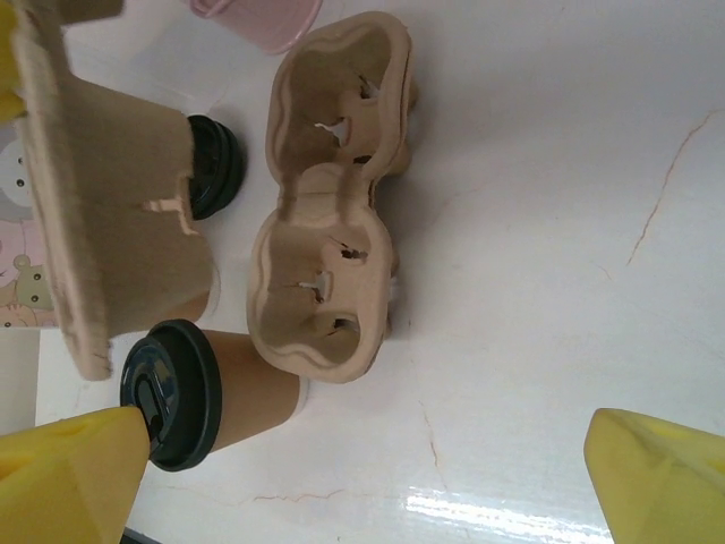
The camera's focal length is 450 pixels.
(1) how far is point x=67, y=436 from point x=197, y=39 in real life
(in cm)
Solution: ~48.5 centimeters
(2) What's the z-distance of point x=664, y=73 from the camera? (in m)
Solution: ~0.202 meters
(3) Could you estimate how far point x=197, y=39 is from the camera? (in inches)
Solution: ~18.1 inches
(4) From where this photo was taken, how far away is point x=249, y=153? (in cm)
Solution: ~38.9 centimeters
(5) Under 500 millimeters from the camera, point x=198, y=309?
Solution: Yes
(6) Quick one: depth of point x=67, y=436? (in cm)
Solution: ~7.7 centimeters
